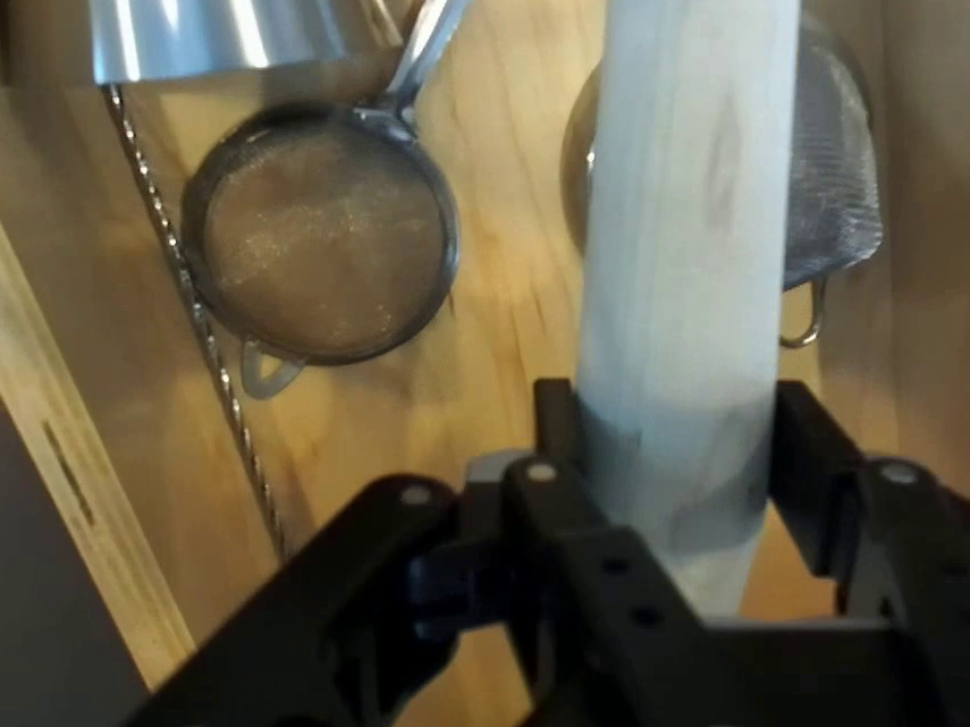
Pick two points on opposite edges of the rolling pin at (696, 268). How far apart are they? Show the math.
True span ≈ 3.6 cm
Opposite edges: (585, 261), (783, 275)
Span in pixels = √((783 - 585)² + (275 - 261)²) = 198 px
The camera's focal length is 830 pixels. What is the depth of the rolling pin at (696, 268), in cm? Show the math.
Distance from the camera = focal length · true span / span in pixels = 830 · 3.6 / 198 = 15.1 cm
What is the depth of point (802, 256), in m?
0.242
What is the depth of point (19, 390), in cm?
14.8
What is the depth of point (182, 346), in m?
0.232
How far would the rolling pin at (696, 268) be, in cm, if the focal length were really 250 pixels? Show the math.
Distance from the camera = focal length · true span / span in pixels = 250 · 3.6 / 198 = 4.5 cm
